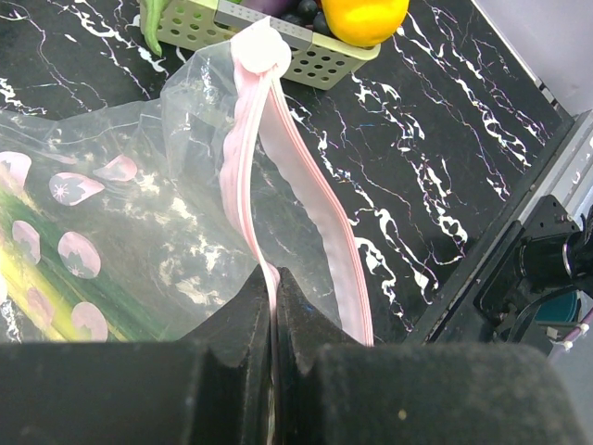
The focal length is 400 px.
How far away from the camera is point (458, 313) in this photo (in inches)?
17.17

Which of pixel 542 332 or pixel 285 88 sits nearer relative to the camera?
pixel 285 88

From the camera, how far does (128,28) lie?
13.96 inches

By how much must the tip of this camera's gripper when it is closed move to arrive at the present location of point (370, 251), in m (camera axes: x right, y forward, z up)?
(0.083, 0.259, -0.010)

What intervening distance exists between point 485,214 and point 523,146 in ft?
0.41

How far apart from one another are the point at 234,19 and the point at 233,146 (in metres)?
0.22

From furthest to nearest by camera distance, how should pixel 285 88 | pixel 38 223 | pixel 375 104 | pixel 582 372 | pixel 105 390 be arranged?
pixel 582 372
pixel 375 104
pixel 285 88
pixel 38 223
pixel 105 390

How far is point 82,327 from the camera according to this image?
29.7 centimetres

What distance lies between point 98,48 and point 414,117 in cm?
33.5

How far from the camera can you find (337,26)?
0.32m

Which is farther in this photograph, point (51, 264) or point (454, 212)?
point (454, 212)

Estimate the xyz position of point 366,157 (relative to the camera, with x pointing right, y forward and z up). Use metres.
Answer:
(0.074, 0.429, 0.069)

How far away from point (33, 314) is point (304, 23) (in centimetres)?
32.4

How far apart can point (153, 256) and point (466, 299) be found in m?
0.33

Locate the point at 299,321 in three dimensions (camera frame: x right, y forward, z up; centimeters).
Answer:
(0.1, 9.0, -2.2)

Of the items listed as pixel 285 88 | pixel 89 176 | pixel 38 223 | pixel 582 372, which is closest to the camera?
pixel 38 223

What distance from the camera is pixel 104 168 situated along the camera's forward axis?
326mm

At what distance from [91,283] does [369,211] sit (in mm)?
267

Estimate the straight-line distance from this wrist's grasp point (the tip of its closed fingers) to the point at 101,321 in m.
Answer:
0.22

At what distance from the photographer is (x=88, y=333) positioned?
0.30 meters

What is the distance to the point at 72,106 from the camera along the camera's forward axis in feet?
1.06

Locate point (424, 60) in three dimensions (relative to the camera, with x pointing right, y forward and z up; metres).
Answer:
(0.155, 0.492, 0.196)

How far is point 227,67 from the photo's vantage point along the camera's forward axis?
0.487 feet

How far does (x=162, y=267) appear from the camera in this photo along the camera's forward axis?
12.86 inches

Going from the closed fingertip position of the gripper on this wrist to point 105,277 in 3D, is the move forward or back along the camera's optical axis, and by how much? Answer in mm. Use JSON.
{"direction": "forward", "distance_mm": 160}

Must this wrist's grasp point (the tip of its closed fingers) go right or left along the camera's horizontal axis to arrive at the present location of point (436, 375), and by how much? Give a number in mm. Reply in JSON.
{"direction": "right", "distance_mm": 20}

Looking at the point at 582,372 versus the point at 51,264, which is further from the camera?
the point at 582,372
